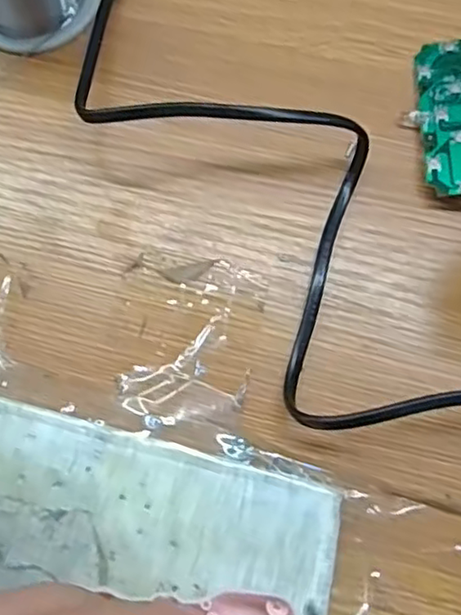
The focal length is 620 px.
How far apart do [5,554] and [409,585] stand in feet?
0.465

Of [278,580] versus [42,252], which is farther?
[42,252]

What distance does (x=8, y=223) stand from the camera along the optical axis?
0.250 meters

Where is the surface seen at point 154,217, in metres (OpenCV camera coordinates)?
(-0.032, -0.037, 0.254)

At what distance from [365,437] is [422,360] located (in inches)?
1.45

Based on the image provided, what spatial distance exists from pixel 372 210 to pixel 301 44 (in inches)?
3.26

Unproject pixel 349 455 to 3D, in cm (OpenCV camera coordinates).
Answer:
(4.3, 5.4, 23.9)

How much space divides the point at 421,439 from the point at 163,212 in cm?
13.3

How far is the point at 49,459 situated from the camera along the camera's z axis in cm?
22.4

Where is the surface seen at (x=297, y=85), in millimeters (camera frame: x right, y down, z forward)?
(28, -97, 271)

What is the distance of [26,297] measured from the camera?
244 mm

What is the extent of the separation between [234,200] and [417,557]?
0.489ft

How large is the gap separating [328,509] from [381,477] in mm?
24

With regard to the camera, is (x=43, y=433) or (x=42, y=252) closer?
(x=43, y=433)

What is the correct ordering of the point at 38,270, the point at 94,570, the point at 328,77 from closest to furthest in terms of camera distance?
the point at 94,570 → the point at 38,270 → the point at 328,77

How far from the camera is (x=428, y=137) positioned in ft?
0.863

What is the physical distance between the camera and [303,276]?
251 millimetres

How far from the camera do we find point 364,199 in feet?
0.855

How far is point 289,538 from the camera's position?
223 mm

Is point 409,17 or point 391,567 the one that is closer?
point 391,567

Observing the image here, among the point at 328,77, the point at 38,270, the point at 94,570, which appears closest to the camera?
the point at 94,570

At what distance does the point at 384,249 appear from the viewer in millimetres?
257

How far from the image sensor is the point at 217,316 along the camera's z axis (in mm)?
245
